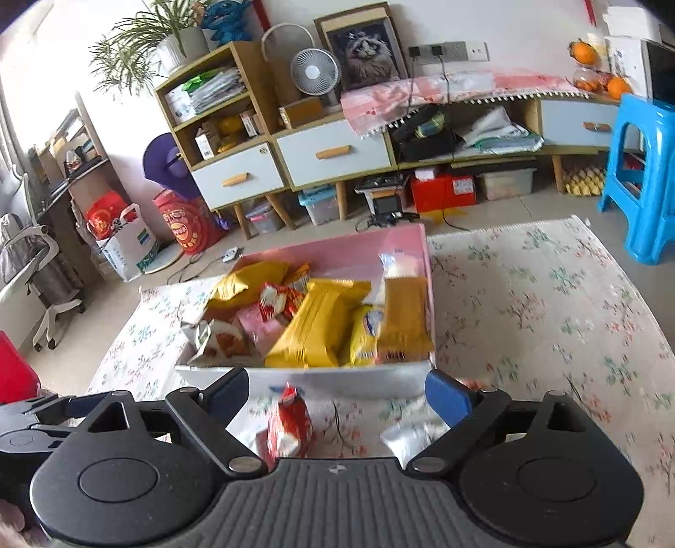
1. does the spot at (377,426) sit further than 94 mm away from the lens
Yes.
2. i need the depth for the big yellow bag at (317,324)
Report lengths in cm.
28.0 cm.
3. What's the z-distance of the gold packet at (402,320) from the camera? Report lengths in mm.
238 mm.
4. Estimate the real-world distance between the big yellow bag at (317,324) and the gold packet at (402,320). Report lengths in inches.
3.2 in.
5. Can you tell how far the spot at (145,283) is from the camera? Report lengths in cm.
144.5 cm.
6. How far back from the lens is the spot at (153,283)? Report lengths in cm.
139.8 cm.
